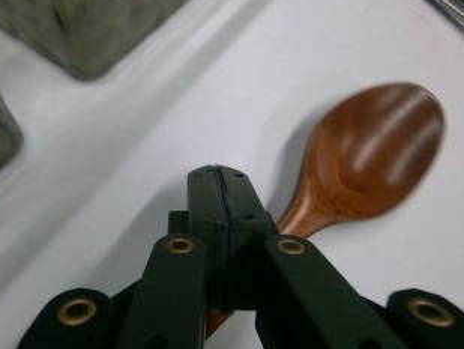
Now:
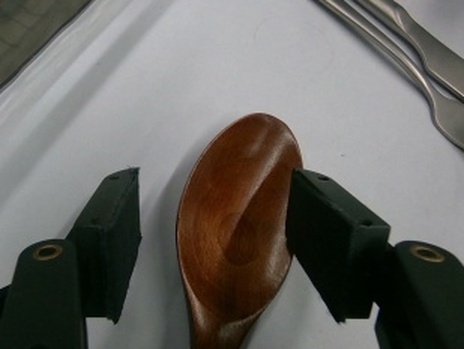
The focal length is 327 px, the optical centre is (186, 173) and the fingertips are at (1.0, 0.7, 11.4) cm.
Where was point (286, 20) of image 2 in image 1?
[391, 5]
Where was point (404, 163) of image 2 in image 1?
out of view
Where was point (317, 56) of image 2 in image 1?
[421, 39]
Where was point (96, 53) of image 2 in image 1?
[228, 14]
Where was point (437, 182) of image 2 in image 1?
out of view
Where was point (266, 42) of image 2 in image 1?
[374, 23]
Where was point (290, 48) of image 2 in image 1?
[396, 30]
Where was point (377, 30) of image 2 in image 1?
out of view
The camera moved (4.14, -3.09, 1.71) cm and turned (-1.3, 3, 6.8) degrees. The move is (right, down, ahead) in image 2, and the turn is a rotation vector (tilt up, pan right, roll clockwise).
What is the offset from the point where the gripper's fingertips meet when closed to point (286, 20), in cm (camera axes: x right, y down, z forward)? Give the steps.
In image 1: (391, 5)
Lens distortion: small
Corrected for the turn = (391, 5) rotated by (1.3, -3, -6.8) degrees = (349, -21)
Shift in x = 349 - 286 = 63 px
Pixels from centre = 349 - 186 = 163 px
Depth = (focal length · move right - pixels from centre · move ahead) / shift = (327 · 4.14 - 163 · 1.71) / 63 = (1353.78 - 278.73) / 63 = 1075.05 / 63 = 17.1 cm
Right of the camera = (x - centre x) · depth / focal length = (286 - 186) · 17.1 / 327 = 5.2 cm
Down from the camera = (y - centre y) · depth / focal length = (20 - 173) · 17.1 / 327 = -8.0 cm
Offset = (right, down, depth) - fingertips = (5.2, -8.0, 17.1) - (1.0, 0.7, 11.4) = (4.2, -8.7, 5.7) cm
Would the fingertips close on that exact spot? no
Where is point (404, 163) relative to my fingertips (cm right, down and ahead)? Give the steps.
In image 1: out of view, so can't triangulate
Depth ≈ 13.5 cm
Right of the camera = (x - centre x) · depth / focal length = (404 - 186) · 13.5 / 327 = 9.0 cm
Down from the camera = (y - centre y) · depth / focal length = (163 - 173) · 13.5 / 327 = -0.4 cm
Offset = (right, down, depth) - fingertips = (9.0, -0.4, 13.5) - (1.0, 0.7, 11.4) = (8.0, -1.1, 2.1) cm
Would the fingertips close on that exact spot? no
